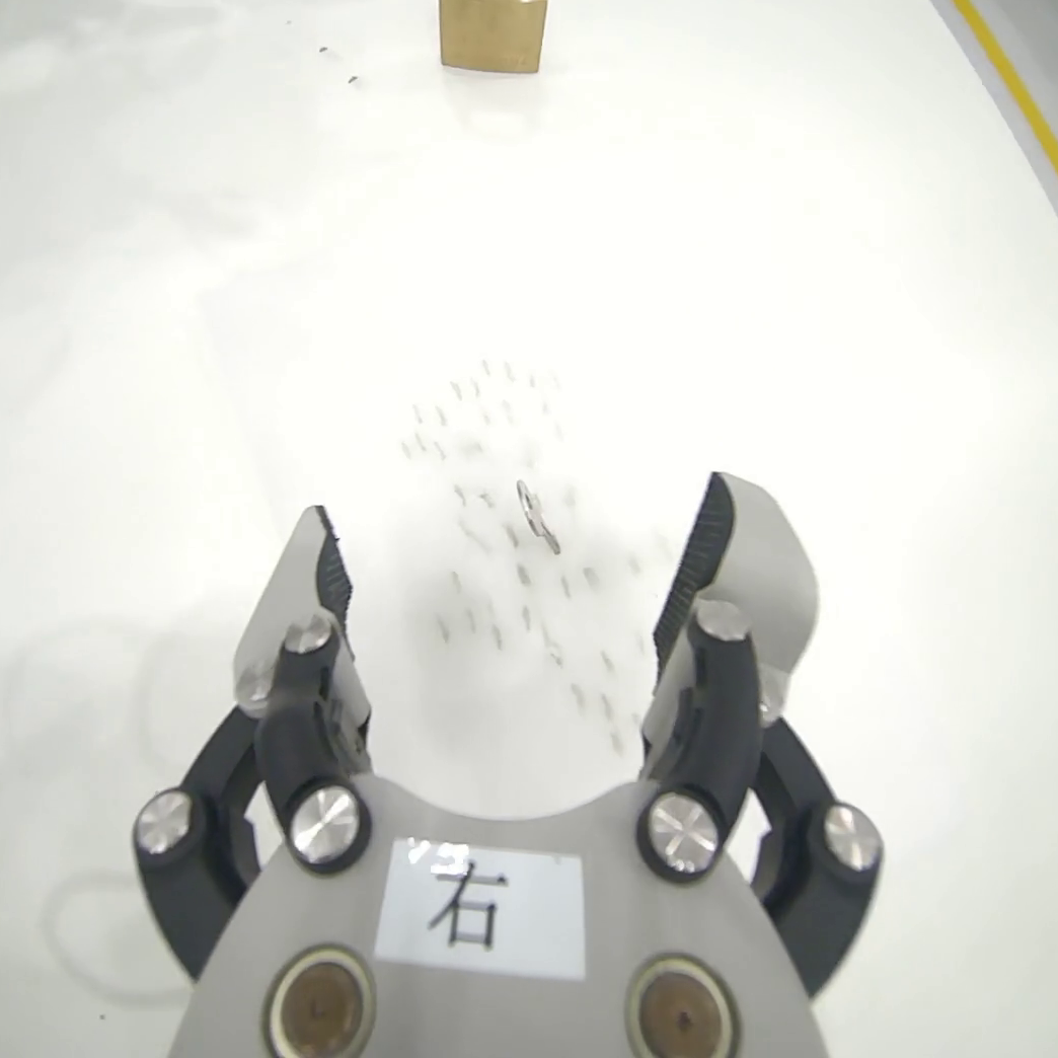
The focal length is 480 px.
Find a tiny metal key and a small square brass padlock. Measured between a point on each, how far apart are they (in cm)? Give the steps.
Tiny metal key: at (539, 516), depth ~ 17.7 cm
Small square brass padlock: at (493, 31), depth ~ 19.3 cm
Offset across the image ~ 20.8 cm
Depth offset = 19.3 - 17.7 = 1.6 cm
Distance = sqrt(offset across the image**2 + depth offset**2) = sqrt(20.8**2 + 1.6**2) = 20.9 cm
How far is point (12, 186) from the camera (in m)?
0.199
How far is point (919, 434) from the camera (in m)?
0.188
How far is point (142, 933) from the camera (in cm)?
15.4
